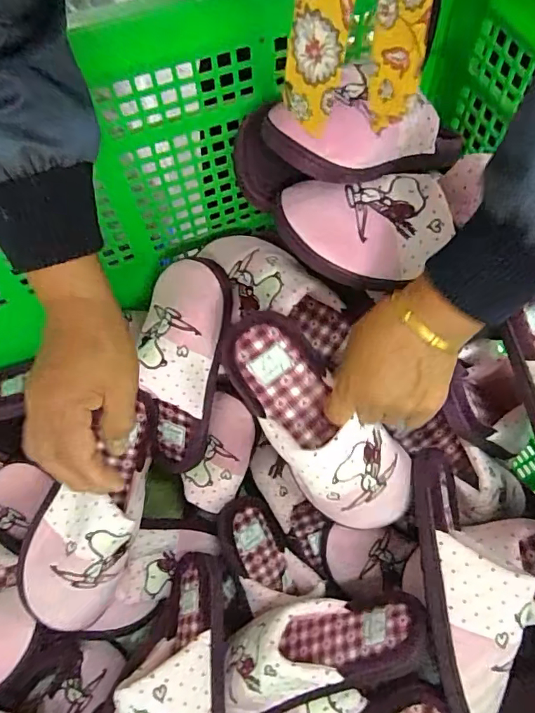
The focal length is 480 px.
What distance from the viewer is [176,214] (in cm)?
54.1

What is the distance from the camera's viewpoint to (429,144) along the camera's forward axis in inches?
17.73

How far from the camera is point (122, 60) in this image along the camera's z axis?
0.400m

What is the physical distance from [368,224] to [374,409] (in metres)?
0.157

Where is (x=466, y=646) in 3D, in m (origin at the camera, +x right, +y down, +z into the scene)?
(0.167, 0.244, 0.378)

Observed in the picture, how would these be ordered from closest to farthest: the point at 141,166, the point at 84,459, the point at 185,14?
the point at 84,459 < the point at 185,14 < the point at 141,166

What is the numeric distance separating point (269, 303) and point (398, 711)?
0.396 m

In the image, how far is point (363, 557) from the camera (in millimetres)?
564

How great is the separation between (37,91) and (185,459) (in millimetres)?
386

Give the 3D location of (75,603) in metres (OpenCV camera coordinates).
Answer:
(-0.183, 0.238, 0.461)

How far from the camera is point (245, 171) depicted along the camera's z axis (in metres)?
0.439

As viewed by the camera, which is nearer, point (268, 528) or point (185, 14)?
point (185, 14)

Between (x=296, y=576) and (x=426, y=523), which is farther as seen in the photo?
(x=296, y=576)

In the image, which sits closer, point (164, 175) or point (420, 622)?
point (420, 622)

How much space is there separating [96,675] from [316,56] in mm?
671

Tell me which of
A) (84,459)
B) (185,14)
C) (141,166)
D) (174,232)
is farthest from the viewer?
(174,232)

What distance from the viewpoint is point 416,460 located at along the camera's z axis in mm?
455

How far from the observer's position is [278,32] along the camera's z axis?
423 millimetres

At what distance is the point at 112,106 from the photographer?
1.389ft

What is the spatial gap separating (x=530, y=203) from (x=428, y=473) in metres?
0.262

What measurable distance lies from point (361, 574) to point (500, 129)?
0.504 metres

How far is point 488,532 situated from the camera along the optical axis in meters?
0.463

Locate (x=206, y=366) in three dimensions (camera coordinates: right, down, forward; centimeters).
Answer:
(-6.3, 1.2, 51.5)
